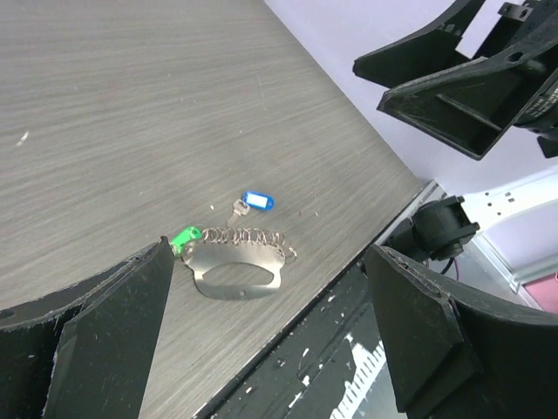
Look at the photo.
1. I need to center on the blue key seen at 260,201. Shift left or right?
left
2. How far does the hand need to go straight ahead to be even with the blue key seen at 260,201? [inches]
10.3 inches
